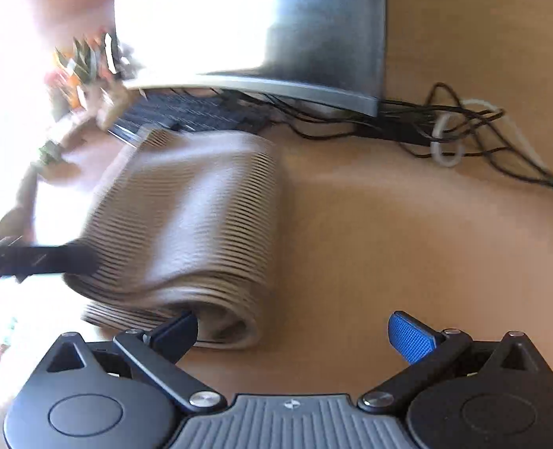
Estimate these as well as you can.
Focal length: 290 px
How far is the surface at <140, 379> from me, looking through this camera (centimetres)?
6.8 cm
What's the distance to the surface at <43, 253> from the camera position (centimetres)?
11.7 cm
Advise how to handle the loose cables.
Move them gently, without tugging.
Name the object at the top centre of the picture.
It is a monitor with a dark edge.
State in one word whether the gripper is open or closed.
Open
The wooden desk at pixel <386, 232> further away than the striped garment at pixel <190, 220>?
yes
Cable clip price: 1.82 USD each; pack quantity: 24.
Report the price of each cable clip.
1.82 USD each
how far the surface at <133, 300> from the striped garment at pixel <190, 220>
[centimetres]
6.2 cm
